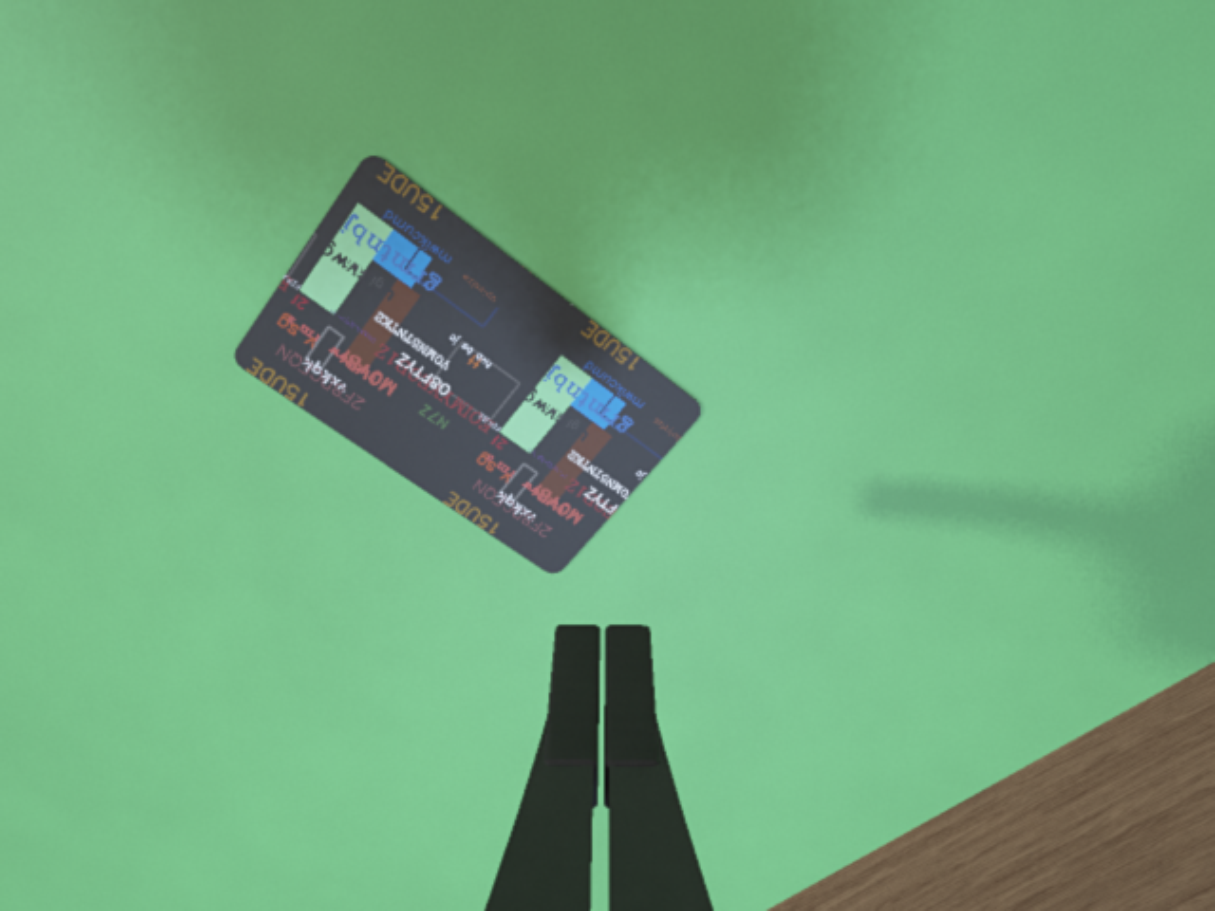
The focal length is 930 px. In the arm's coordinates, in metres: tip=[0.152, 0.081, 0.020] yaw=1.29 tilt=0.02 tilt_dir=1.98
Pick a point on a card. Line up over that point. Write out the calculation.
Card: at (464, 371)
Spot straight below the gripper: (600, 473)
Gap right in the picture ~ -0.029 m
Gap up in the picture ~ 0.023 m
Picture right, in the arm's axes = (cos(yaw), sin(yaw)) = (cos(1.29), sin(1.29)) = (0.277, 0.961)
Picture up, in the arm's axes = (-sin(yaw), cos(yaw)) = (-0.961, 0.277)
Move = gap right * picture right + gap up * picture up = -0.029 * (0.277, 0.961) + 0.023 * (-0.961, 0.277) = (-0.030, -0.021) m
Goal = tip + move = (0.152, 0.081) + (-0.030, -0.021) = (0.122, 0.060) m
Distance to move = sqrt((-0.030)**2 + (-0.021)**2) = 0.037 m
Lined up before moving (within 0.02 m)? 0.037 >= 0.02, so no
